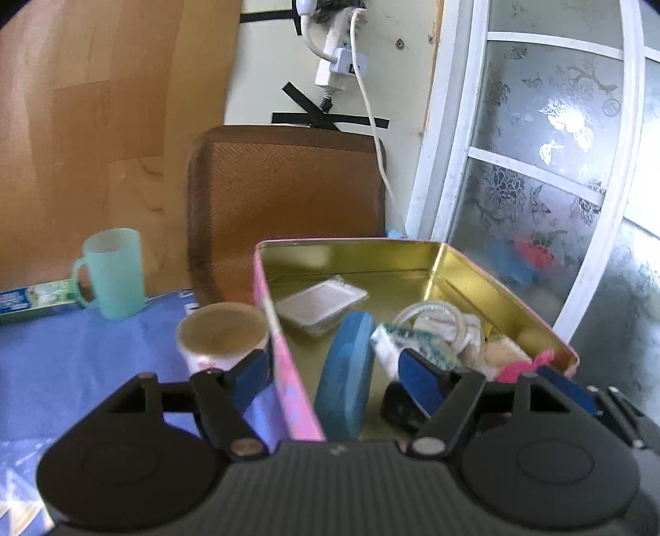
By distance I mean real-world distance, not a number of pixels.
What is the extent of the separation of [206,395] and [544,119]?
0.607 meters

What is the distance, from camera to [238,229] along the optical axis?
1.444 ft

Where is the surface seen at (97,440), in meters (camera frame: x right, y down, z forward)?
(-0.056, 0.037, 0.048)

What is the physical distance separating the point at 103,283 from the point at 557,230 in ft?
2.246

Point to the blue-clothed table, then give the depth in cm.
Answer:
(83,363), 23.7 cm

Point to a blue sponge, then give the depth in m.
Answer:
[345, 371], 0.234 m

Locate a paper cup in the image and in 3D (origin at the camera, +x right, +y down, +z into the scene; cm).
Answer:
(223, 336), at (-9.7, 4.5, 24.6)

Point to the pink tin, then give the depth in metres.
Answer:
(285, 371), 0.223 metres

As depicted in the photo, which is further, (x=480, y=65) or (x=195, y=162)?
(x=480, y=65)

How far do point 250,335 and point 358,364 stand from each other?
0.094 metres

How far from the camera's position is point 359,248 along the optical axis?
445 mm

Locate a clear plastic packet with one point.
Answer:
(320, 305)

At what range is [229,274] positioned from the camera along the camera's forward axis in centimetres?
45.2

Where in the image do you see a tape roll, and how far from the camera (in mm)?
[433, 320], 331 mm

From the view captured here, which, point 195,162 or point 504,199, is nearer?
point 195,162

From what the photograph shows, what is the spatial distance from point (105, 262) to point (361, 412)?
1.065 feet

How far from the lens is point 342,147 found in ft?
1.564

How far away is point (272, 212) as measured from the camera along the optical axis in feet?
1.503

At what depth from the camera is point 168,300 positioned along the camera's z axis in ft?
1.230

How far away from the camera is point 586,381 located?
37.3 centimetres

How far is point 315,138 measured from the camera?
1.477ft

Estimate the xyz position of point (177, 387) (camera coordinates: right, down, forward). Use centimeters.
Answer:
(-5.1, 3.4, 8.5)

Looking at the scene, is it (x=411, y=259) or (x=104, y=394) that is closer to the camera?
(x=104, y=394)
